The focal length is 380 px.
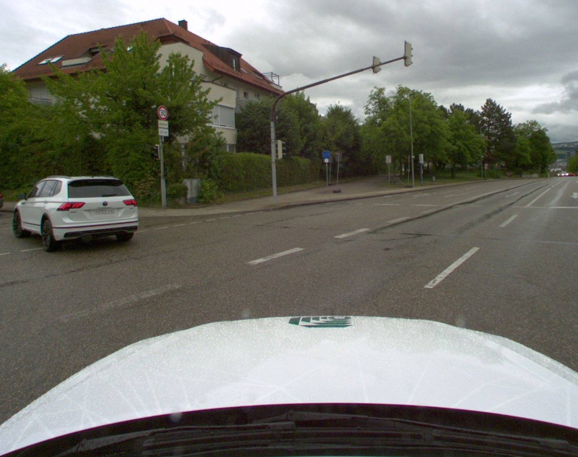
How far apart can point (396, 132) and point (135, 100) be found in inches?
881

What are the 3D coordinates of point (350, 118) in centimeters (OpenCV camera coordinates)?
(799, -1386, 4672)

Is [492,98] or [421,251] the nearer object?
[421,251]

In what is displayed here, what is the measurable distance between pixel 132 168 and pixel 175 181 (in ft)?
6.79

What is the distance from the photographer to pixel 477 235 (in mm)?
8450

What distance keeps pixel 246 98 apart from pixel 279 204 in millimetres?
20179

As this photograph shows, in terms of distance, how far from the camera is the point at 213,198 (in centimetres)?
1887

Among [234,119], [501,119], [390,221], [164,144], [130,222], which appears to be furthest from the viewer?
[501,119]

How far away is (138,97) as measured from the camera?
65.9 ft

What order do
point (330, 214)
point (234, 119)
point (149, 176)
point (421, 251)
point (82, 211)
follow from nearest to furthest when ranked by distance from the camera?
point (421, 251), point (82, 211), point (330, 214), point (149, 176), point (234, 119)

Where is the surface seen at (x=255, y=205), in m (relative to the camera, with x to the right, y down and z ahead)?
(-1.49, -1.12, 18.02)

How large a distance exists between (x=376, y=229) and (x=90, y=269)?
6.61 metres

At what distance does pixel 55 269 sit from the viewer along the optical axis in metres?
7.33

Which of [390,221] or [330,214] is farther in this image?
[330,214]

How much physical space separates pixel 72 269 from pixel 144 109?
14.8 meters

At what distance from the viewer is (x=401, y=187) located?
110ft

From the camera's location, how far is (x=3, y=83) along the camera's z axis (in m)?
25.2

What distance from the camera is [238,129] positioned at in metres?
28.5

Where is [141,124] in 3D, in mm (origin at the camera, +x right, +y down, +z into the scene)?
(-6621, -4683, 17175)

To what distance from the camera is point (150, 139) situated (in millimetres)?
17189

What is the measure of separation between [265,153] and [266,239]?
18.3m

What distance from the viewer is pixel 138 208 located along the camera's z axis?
29.6 ft
